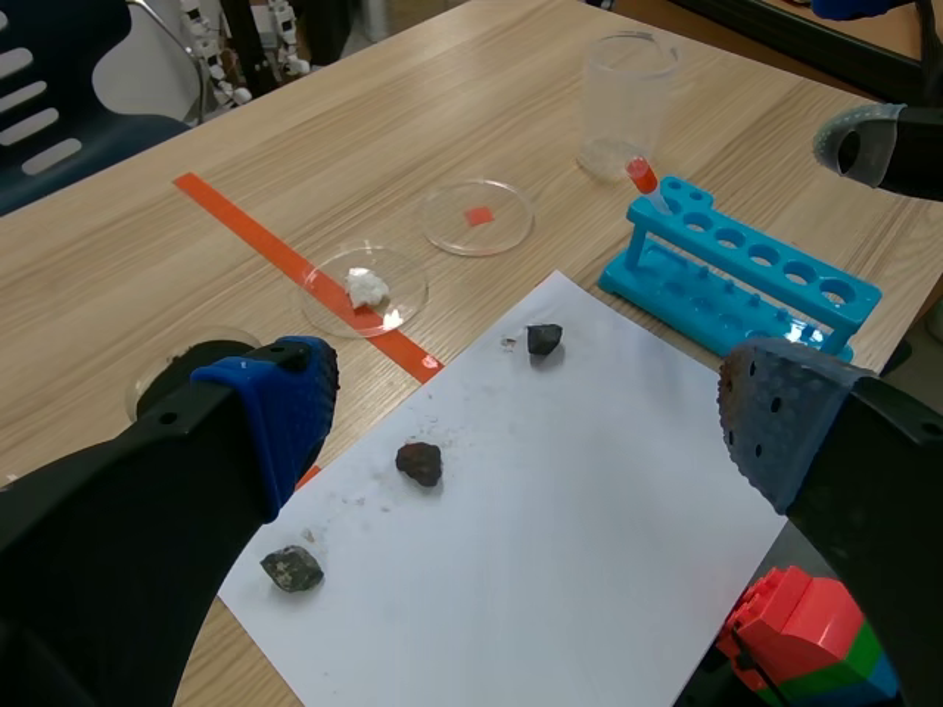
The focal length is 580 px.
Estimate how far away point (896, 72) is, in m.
0.667
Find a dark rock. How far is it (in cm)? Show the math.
Position in the image: (292, 567)
Opposite edges: (275, 551), (312, 588)
Size in the image = sqrt((312 - 275)^2 + (588 - 551)^2) = 52 px
Real size: about 2.7 cm
Distance = focal length * real size / size in the image = 580 * 2.7 / 52 = 30.1 cm
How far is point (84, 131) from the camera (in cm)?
103.9
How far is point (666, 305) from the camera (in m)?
0.390
